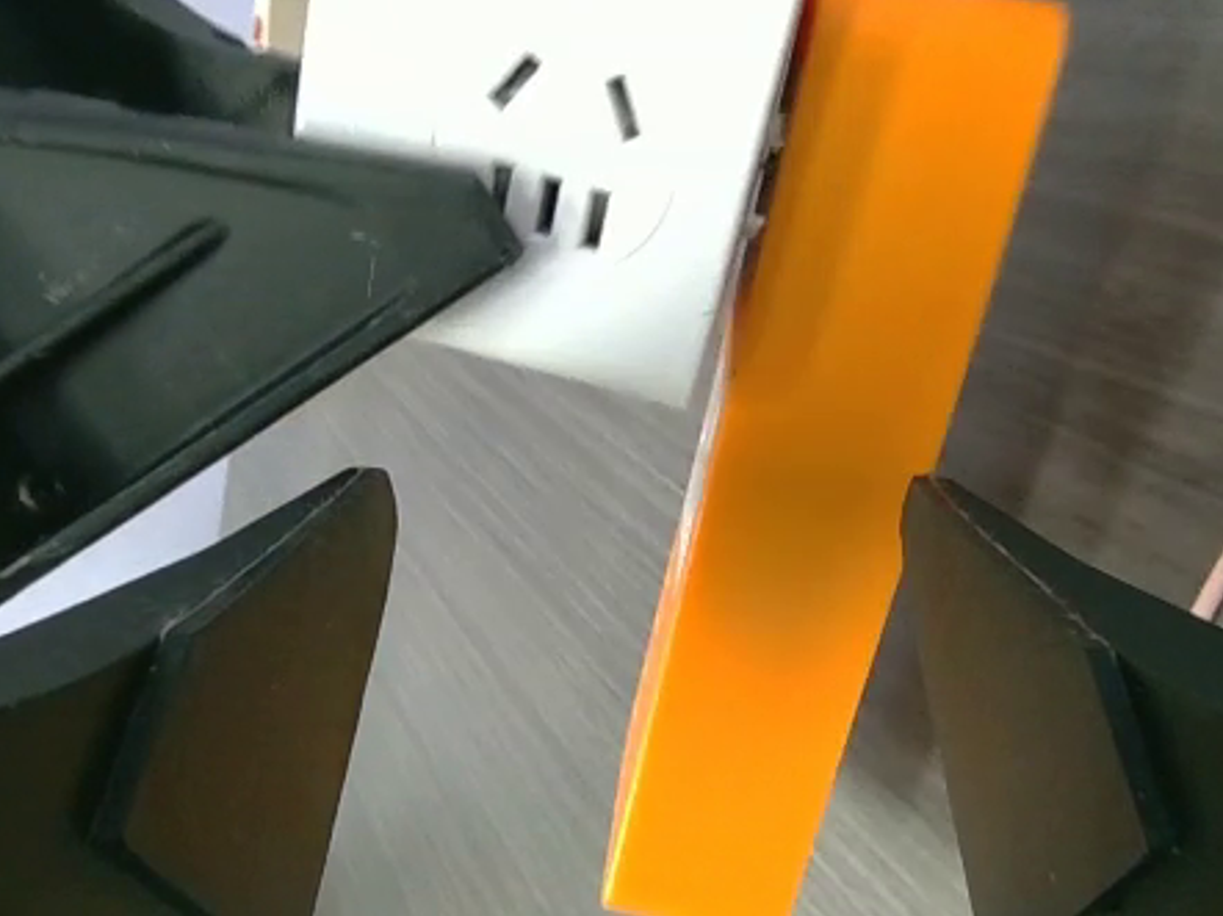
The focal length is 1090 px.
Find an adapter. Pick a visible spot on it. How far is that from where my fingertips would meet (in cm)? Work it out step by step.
Where the fingertips would meet: at (642, 497), depth ≈ 14.9 cm
Adapter: at (576, 48), depth ≈ 12.9 cm
Forward = object depth - fingertip depth = 12.9 - 14.9 = -2.0 cm
Right of the fingertips ≈ -0.7 cm
Down from the fingertips ≈ -5.6 cm
Total distance = sqrt(forward^2 + right^2 + down^2) = sqrt((-2.0)^2 + (-0.7)^2 + (-5.6)^2) = 6.0 cm
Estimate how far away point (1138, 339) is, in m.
0.17
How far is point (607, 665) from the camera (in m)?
0.31
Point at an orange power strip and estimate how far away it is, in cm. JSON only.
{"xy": [925, 76], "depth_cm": 13.7}
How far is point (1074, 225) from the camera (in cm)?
18.7
